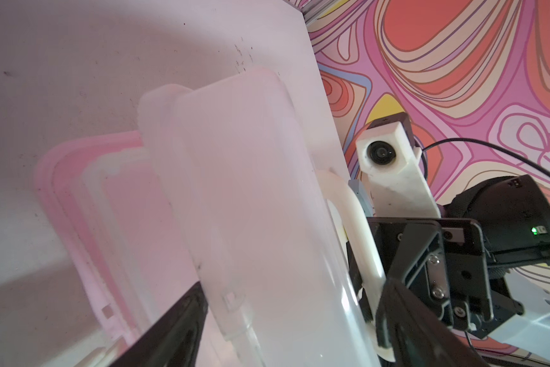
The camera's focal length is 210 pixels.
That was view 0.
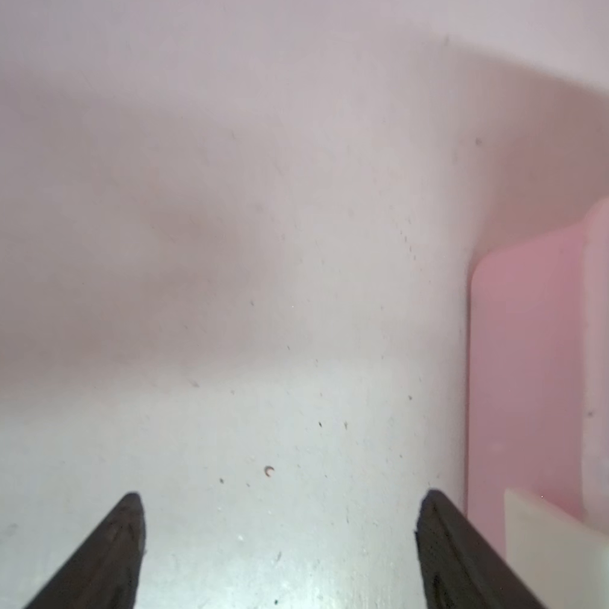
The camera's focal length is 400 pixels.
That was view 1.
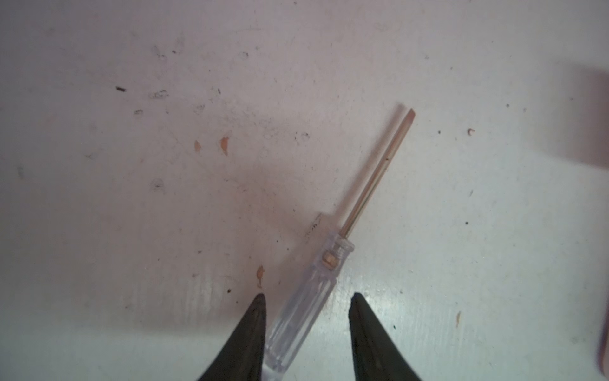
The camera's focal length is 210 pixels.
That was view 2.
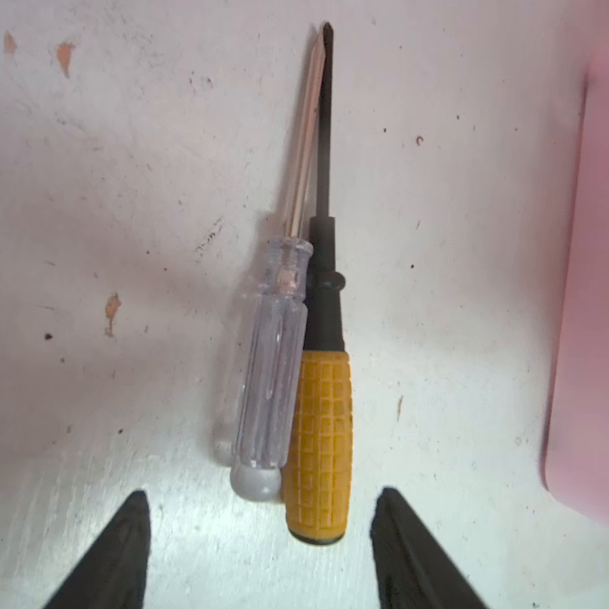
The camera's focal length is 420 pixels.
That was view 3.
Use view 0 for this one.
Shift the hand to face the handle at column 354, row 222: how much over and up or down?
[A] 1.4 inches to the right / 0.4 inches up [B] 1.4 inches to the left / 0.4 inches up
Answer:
[A] 1.4 inches to the right / 0.4 inches up
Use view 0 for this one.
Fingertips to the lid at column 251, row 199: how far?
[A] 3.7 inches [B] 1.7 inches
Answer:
[B] 1.7 inches
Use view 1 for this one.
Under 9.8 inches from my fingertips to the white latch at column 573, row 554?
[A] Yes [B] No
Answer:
[A] Yes
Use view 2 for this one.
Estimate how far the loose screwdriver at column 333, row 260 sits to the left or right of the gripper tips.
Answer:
0.6 inches to the right
